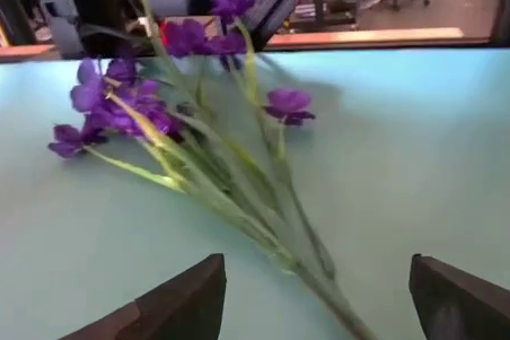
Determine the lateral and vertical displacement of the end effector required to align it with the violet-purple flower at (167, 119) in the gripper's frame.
Left: 0.082 meters, then up: 0.031 meters
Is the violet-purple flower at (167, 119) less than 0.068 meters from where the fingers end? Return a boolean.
False
